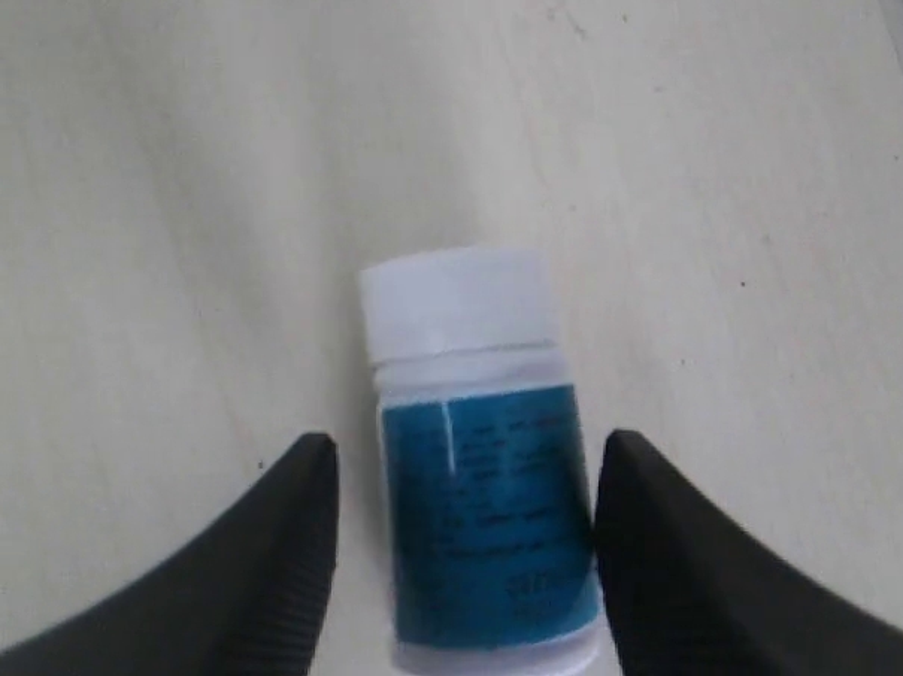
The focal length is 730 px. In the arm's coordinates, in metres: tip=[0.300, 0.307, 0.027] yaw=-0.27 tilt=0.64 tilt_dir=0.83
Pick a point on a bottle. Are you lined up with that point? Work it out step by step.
Bottle: pixel (496, 596)
Going straight down, the gripper lands at: (471, 484)
Gap right in the image: about 0.000 m
Gap up in the image: about -0.015 m
Image right, in the arm's axes = (cos(yaw), sin(yaw)) = (cos(-0.27), sin(-0.27)) = (0.964, -0.267)
Image up, in the arm's axes = (-sin(yaw), cos(yaw)) = (0.267, 0.964)
Move = gap right * image right + gap up * image up = 0.000 * (0.964, -0.267) + (-0.015) * (0.267, 0.964) = (-0.004, -0.014) m
New position = tip + move = (0.300, 0.307) + (-0.004, -0.014) = (0.296, 0.293) m
Distance to move = sqrt((-0.004)^2 + (-0.014)^2) = 0.015 m
Lined up (within 0.02 m)? 0.015 < 0.02, so yes
